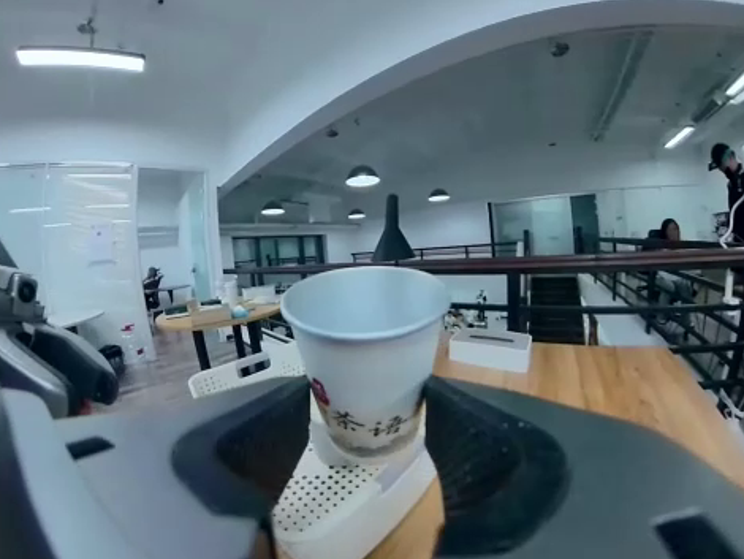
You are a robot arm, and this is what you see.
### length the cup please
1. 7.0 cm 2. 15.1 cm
1

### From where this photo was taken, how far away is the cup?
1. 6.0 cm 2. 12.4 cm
1

